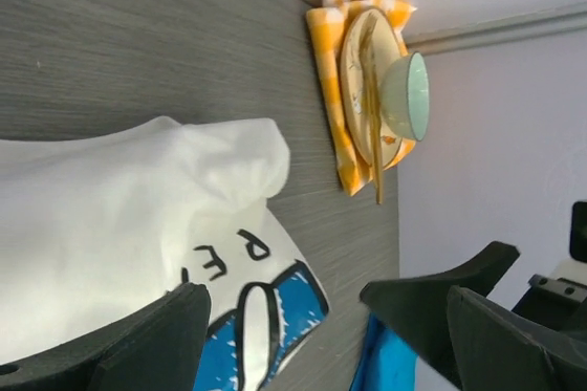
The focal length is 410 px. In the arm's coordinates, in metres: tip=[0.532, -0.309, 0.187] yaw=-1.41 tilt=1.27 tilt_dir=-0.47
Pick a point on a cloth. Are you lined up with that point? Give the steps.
Cloth: at (329, 21)
Spot straight below the gripper: (142, 278)
Error right in the image ~ 0.239 m
Error up in the image ~ 0.242 m
Image right, in the arm's axes = (cos(yaw), sin(yaw)) = (cos(-1.41), sin(-1.41)) = (0.160, -0.987)
Image up, in the arm's axes = (-sin(yaw), cos(yaw)) = (0.987, 0.160)
Move = error right * image right + error up * image up = 0.239 * (0.160, -0.987) + 0.242 * (0.987, 0.160) = (0.277, -0.197) m
New position = tip + move = (0.532, -0.309) + (0.277, -0.197) = (0.809, -0.506) m
Distance to move = sqrt(0.277**2 + (-0.197)**2) = 0.340 m
Lined up (within 0.02 m)? 0.340 >= 0.02, so no
